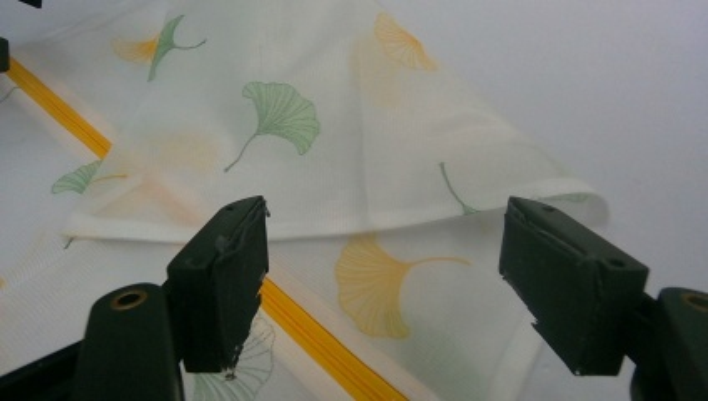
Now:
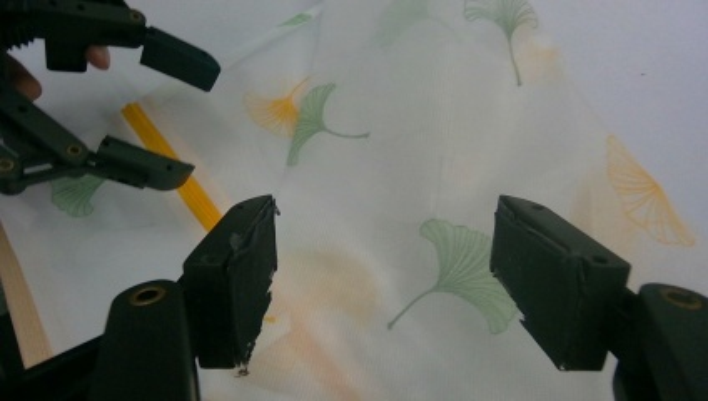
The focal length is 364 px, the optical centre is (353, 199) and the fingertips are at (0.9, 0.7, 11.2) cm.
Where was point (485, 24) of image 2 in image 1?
out of view
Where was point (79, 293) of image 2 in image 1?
out of view
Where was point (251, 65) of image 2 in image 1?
[119, 21]
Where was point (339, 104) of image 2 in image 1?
[185, 26]
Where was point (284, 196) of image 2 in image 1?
[147, 103]
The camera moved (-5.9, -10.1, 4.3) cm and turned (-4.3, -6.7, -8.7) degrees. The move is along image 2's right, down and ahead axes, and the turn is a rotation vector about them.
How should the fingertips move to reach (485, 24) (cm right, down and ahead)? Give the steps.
Same point in image 1: out of view, so can't triangulate
Estimated depth ≈ 24.9 cm
Right of the camera = (x − centre x) × depth ÷ focal length = (485 − 353) × 24.9 ÷ 364 = 9.0 cm
Down from the camera = (y − centre y) × depth ÷ focal length = (24 − 199) × 24.9 ÷ 364 = -12.0 cm
From the fingertips = (right, down, depth) − fingertips = (9.0, -12.0, 24.9) − (0.9, 0.7, 11.2) = (8.1, -12.7, 13.7) cm
Between the fingers? no
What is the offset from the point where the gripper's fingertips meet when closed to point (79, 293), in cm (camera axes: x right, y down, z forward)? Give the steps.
Same point in image 1: out of view, so can't triangulate
Estimated depth ≈ 18.4 cm
Right of the camera ≈ -14.0 cm
Down from the camera ≈ 4.8 cm
From the fingertips = (right, down, depth) − fingertips = (-14.0, 4.8, 18.4) − (0.9, 0.7, 11.2) = (-14.9, 4.1, 7.2) cm
Between the fingers? no
